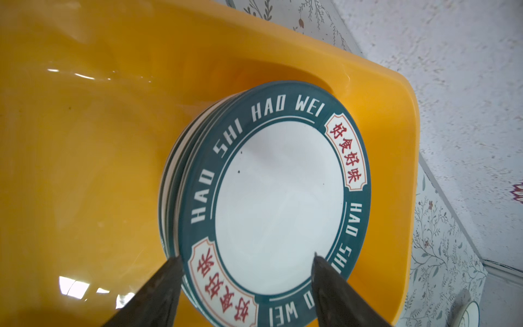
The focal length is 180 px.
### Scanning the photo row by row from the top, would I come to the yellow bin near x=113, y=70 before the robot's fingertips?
Yes.

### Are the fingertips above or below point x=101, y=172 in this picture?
Below.

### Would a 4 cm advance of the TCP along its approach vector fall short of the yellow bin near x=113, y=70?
Yes.

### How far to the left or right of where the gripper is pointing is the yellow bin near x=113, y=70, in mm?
90 mm to the left.

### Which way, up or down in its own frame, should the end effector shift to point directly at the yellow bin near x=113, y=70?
Up.

